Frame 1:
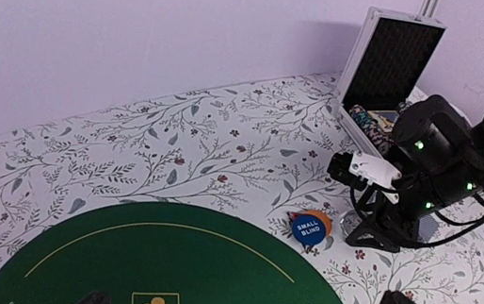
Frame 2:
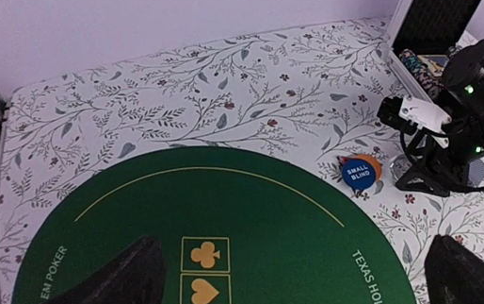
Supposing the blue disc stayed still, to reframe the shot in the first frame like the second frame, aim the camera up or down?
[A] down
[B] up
A
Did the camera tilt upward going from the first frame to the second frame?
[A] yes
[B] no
B
